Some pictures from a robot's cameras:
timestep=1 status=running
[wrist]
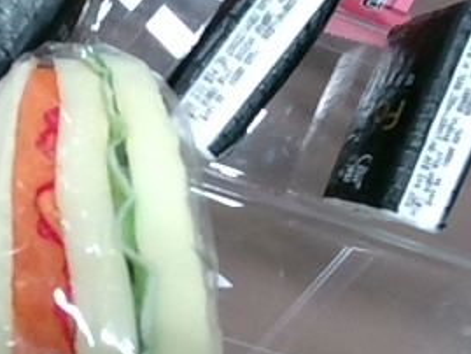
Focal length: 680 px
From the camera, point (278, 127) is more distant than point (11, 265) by 22 cm.
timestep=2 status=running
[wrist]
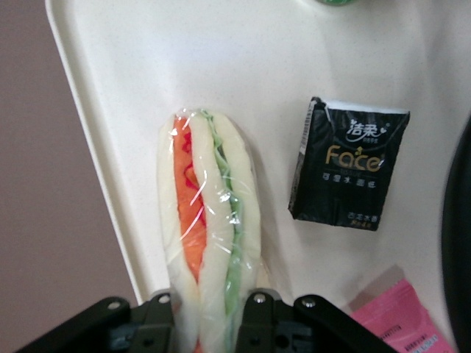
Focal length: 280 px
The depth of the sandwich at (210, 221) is 13 cm.
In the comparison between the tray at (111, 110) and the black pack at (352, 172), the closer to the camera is the black pack.
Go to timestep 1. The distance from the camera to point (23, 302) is 13 cm.
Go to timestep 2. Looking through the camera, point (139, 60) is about 18 cm away.
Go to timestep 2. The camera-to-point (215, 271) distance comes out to 12 cm.
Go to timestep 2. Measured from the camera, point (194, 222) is 14 cm away.
